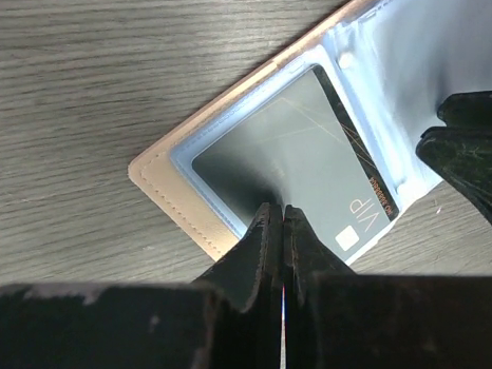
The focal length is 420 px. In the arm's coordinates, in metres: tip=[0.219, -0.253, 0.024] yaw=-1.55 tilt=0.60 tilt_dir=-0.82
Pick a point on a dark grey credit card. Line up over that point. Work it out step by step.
Dark grey credit card: pixel (280, 141)
Going straight down, the gripper lands at: (274, 206)
Error right in the image ≈ 0.003 m
Error up in the image ≈ 0.025 m
Image right, in the arm's axes = (cos(yaw), sin(yaw)) = (cos(-1.55), sin(-1.55)) = (0.021, -1.000)
Image up, in the arm's axes = (-sin(yaw), cos(yaw)) = (1.000, 0.021)
Move = error right · image right + error up · image up = 0.003 · (0.021, -1.000) + 0.025 · (1.000, 0.021) = (0.025, -0.002) m
Target = tip + move = (0.219, -0.253) + (0.025, -0.002) = (0.244, -0.255) m
Distance to move = √(0.025² + (-0.002)²) = 0.025 m
Lined up already (within 0.02 m)? 0.025 ≥ 0.02, so no
